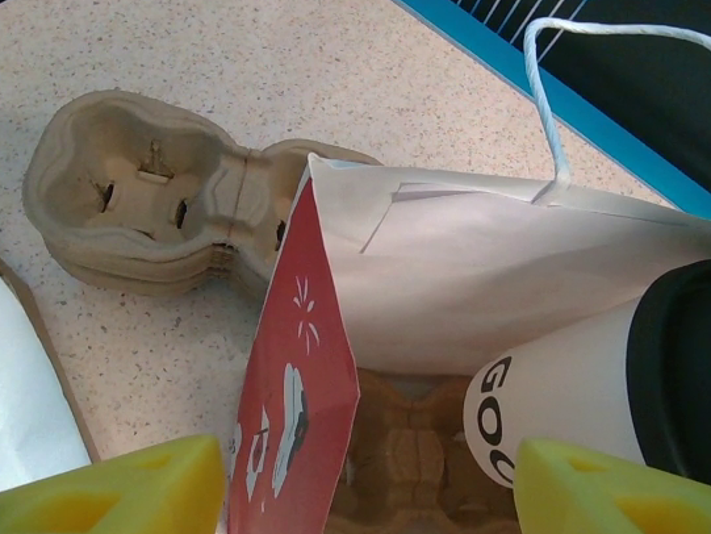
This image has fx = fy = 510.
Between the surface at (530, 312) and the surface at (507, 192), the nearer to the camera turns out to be the surface at (507, 192).
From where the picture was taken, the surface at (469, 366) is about 320mm away.
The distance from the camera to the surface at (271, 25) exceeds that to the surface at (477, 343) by 209mm.
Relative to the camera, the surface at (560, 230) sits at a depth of 156mm.
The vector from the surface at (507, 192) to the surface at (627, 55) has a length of 480mm.
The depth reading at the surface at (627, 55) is 510mm.
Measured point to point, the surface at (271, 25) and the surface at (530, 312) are 388mm apart.
